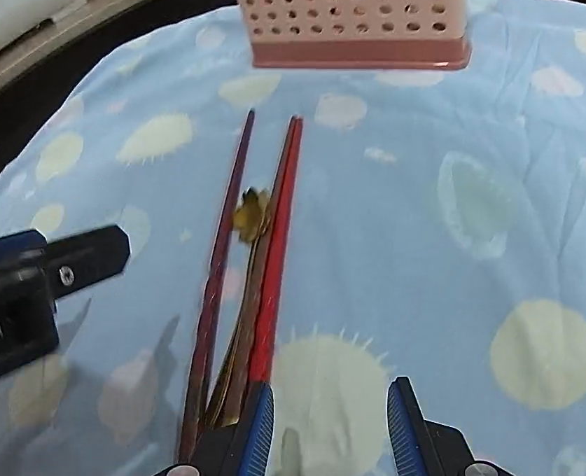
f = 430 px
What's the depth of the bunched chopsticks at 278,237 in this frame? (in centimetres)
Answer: Close to 21.5 centimetres.
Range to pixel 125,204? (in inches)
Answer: The depth is 10.6 inches.
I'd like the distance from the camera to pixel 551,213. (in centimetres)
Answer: Depth: 18.6 centimetres.
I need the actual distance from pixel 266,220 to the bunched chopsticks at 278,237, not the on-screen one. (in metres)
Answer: I'd say 0.011 metres.
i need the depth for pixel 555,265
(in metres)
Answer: The camera is 0.167 metres from pixel 555,265.
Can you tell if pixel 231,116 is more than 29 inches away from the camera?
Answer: nope
